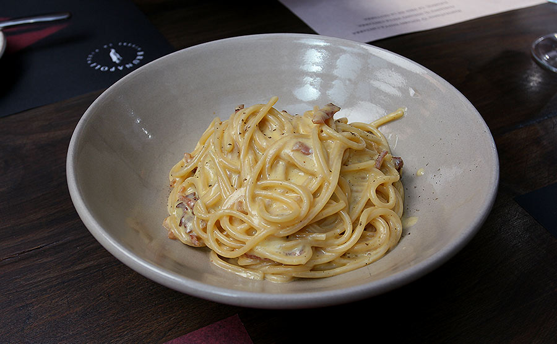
> What's the front-to-back distance from the twirled pasta seen at column 288, row 193 to the spot at pixel column 510, row 150, relative to the camera?
A) 181 mm
B) 88 mm
C) 373 mm
B) 88 mm
> How far away from the viewer does the spot at pixel column 288, row 143 sit?
A) 394 mm
B) 663 mm
C) 234 mm
D) 139 mm
A) 394 mm
> What's the distance from my viewpoint to the spot at pixel column 42, row 277?
A) 117 mm
B) 213 mm
C) 388 mm
C) 388 mm
> Could you work out the distance between the spot at pixel column 454, row 163 and the spot at pixel column 42, row 277?
A) 701 mm
B) 1194 mm
C) 242 mm
D) 412 mm
C) 242 mm
